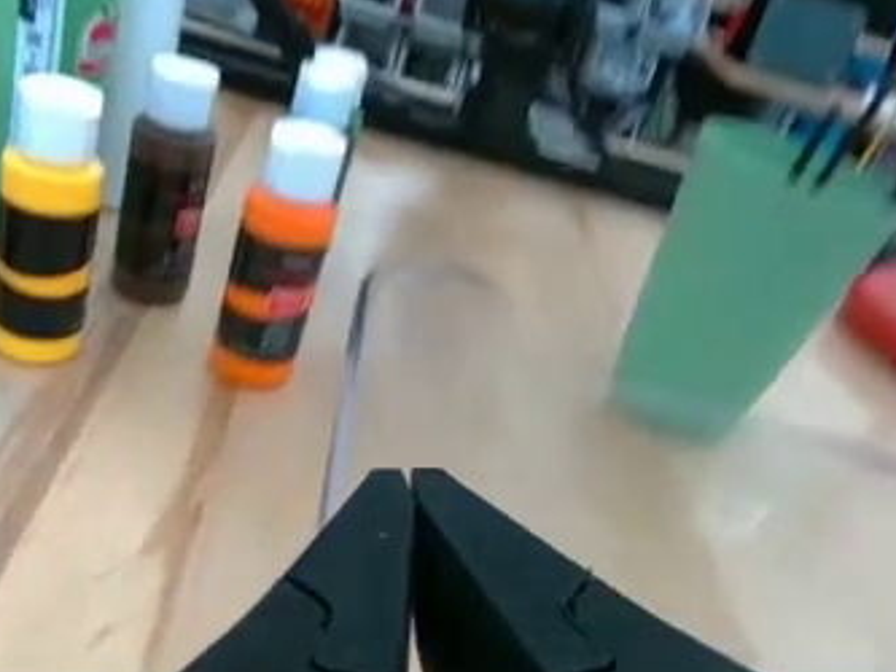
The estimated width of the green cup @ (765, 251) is 7 cm.
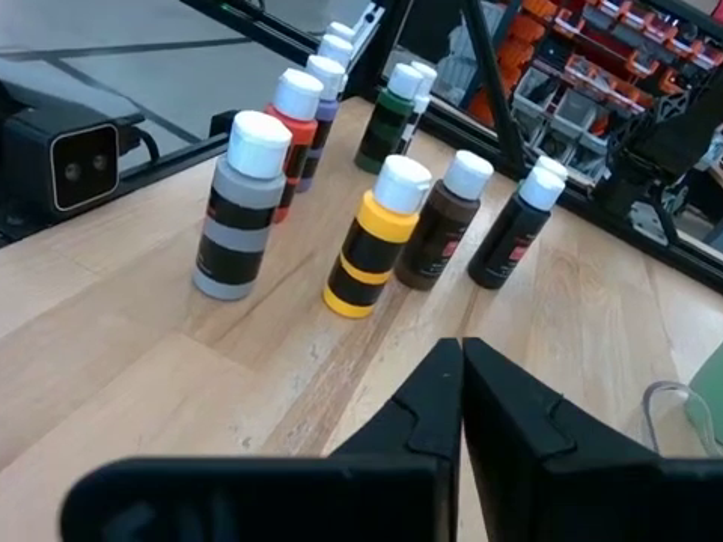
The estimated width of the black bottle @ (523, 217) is 3 cm.
